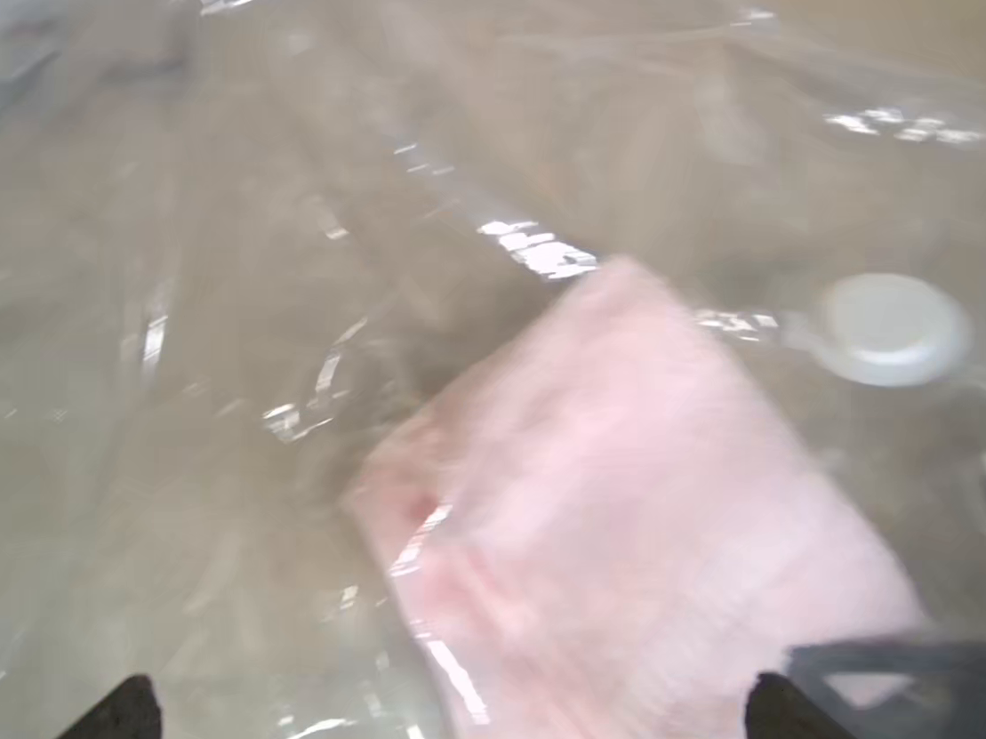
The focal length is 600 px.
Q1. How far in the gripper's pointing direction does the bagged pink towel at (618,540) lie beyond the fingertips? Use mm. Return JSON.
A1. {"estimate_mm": 119}

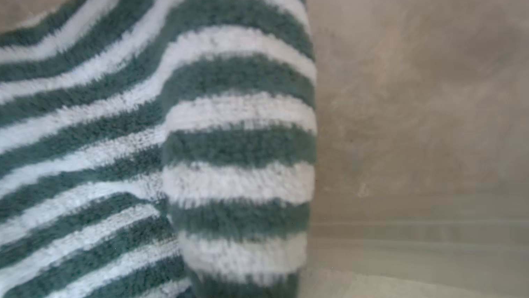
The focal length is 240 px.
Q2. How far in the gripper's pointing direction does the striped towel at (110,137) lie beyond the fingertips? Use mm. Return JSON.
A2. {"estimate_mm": 24}

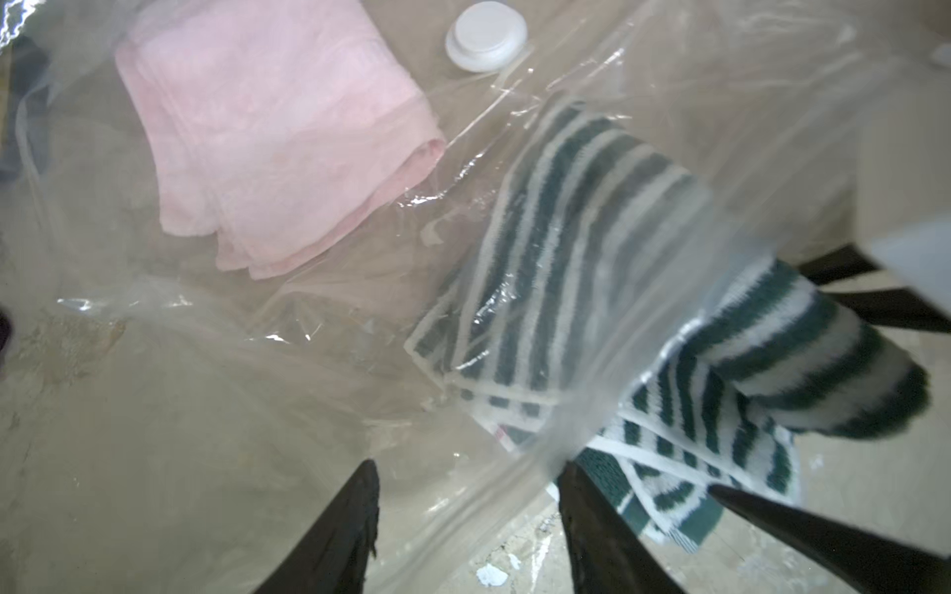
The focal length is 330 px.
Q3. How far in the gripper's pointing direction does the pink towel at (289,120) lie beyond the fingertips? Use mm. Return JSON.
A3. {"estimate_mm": 170}

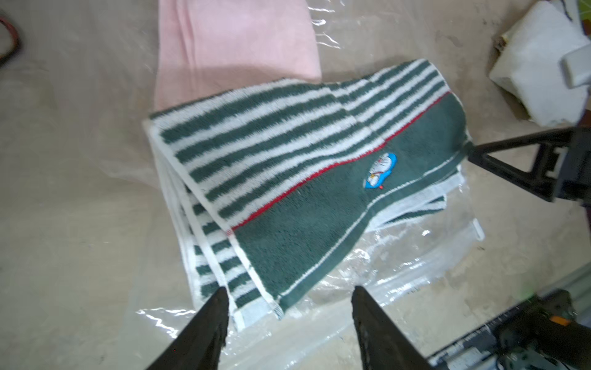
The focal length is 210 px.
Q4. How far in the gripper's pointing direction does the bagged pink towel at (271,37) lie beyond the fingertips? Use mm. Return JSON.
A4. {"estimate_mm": 201}

